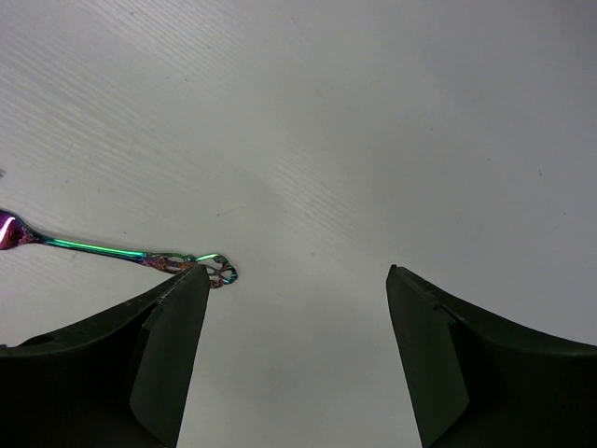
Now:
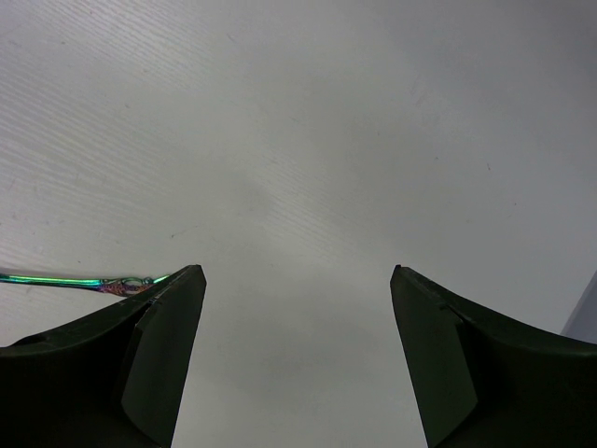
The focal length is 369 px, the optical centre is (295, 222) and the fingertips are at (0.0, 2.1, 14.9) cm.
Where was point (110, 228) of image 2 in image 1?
[159, 201]
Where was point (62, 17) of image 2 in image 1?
out of view
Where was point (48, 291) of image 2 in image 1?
[93, 259]
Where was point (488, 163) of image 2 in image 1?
[540, 169]
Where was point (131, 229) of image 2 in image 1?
[179, 204]
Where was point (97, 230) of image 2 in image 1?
[146, 202]
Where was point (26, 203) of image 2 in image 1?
[80, 169]
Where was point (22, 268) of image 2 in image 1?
[70, 233]
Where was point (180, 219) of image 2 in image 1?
[226, 199]
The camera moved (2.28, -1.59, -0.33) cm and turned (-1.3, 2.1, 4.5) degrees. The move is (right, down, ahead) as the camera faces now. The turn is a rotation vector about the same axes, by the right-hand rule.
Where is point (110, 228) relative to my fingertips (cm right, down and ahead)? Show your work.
Match in image 1: (159, 201)
Lens distortion: small
Corrected for the turn = (159, 201) rotated by (1.3, -2.1, -4.5) degrees = (142, 204)
Parallax in x = 142 - 110 = 32 px
Pixels from centre = 142 - 295 = -153 px
Depth = (focal length * move right - pixels from centre * move ahead) / parallax = (369 * 2.28 - (-153) * (-0.33)) / 32 = (841.32 - 50.49) / 32 = 790.83 / 32 = 24.7 cm
Right of the camera = (x - centre x) * depth / focal length = (110 - 295) * 24.7 / 369 = -12.4 cm
Down from the camera = (y - centre y) * depth / focal length = (228 - 222) * 24.7 / 369 = 0.4 cm
Offset = (right, down, depth) - fingertips = (-12.4, 0.4, 24.7) - (0.0, 2.1, 14.9) = (-12.4, -1.7, 9.8) cm
Is that point where the fingertips would close? no
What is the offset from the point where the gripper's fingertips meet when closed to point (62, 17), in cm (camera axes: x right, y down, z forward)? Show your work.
Match in image 1: out of view, so can't triangulate
Depth by eye ≈ 21.8 cm
Right of the camera ≈ -14.0 cm
Down from the camera ≈ -12.3 cm
Offset = (right, down, depth) - fingertips = (-14.0, -12.3, 21.8) - (0.0, 2.1, 14.9) = (-14.0, -14.4, 6.9) cm
Is that point where the fingertips would close? no
